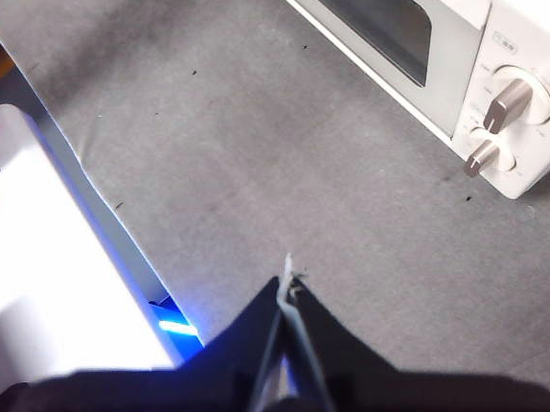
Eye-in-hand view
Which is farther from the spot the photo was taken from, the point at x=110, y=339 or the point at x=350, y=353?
point at x=110, y=339
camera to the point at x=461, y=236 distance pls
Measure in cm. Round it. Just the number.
36
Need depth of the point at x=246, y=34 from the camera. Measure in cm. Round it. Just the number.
46
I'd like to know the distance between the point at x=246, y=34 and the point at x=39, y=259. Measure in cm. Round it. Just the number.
32
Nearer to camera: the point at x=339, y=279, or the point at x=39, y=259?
point at x=339, y=279
